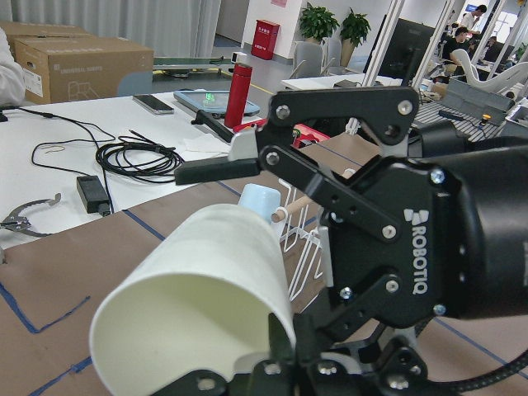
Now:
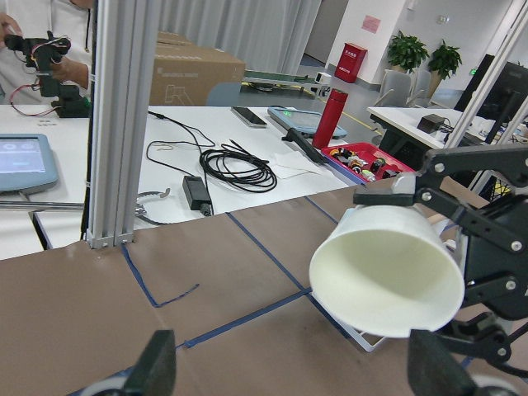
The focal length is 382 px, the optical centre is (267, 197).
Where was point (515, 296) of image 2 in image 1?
moved
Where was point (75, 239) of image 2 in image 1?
out of view
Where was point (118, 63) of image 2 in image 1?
out of view
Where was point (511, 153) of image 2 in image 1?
moved
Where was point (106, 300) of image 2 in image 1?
out of view
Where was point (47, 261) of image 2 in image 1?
out of view
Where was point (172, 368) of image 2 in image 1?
on the gripper
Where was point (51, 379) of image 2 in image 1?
out of view
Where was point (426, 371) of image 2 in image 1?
on the gripper
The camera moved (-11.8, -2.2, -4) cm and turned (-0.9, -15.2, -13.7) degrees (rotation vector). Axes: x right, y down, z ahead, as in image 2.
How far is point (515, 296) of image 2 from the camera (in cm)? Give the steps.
Same point in image 1: it moved, so can't triangulate
Depth by eye: about 26.9 cm
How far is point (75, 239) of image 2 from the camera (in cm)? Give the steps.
Same point in image 1: out of view, so can't triangulate
Depth by eye: about 61.0 cm
